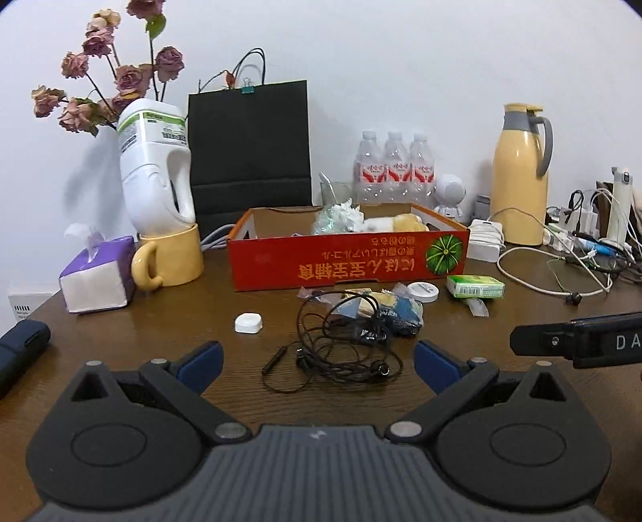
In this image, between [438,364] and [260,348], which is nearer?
[438,364]

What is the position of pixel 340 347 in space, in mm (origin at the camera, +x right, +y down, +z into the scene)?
(20, 72, 271)

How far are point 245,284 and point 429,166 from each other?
51.1cm

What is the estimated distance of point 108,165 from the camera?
1.997 ft

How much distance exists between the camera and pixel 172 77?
17.45 inches

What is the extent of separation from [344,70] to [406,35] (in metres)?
0.20

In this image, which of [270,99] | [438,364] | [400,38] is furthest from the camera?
[400,38]

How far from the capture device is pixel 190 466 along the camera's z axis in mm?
44

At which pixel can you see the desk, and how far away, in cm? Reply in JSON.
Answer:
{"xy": [179, 321], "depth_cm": 31.8}

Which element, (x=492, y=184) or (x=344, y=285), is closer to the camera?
(x=344, y=285)

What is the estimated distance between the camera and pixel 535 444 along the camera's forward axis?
0.144 feet

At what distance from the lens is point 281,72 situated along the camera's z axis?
1.919 feet

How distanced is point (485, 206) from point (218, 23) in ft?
2.68

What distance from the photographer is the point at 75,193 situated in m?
0.62

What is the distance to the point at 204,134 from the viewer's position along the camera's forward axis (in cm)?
53.2

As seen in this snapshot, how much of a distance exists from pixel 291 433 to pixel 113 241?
0.44 meters

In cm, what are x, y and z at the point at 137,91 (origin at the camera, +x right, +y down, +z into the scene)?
(-33.7, -32.9, 40.8)

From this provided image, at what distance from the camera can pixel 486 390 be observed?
0.253 feet
